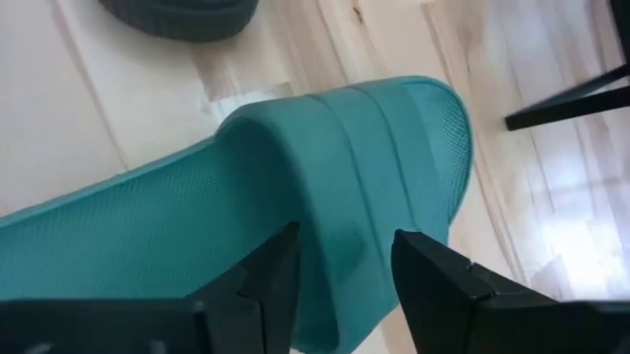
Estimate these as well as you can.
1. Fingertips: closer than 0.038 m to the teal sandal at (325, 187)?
Yep
